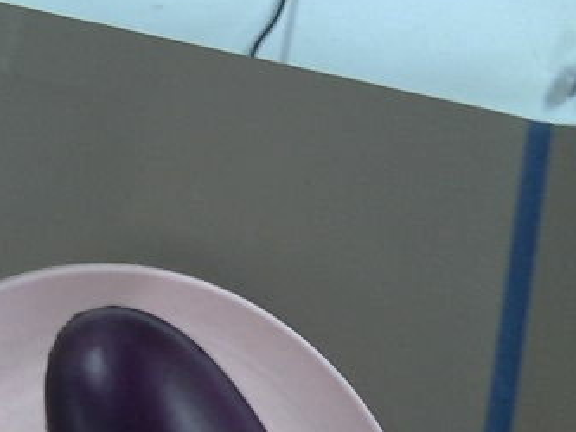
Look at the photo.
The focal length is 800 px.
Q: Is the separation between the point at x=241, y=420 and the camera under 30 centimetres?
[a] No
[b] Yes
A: b
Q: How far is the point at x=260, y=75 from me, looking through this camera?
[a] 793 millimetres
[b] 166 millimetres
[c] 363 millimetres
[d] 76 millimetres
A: c
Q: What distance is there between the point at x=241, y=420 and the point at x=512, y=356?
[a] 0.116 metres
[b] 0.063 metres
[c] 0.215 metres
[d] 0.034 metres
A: c
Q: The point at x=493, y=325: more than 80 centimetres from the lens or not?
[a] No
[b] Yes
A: a
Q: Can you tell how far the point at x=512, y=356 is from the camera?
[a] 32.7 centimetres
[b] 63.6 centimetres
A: a
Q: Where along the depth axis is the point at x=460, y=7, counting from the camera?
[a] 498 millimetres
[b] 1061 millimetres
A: a
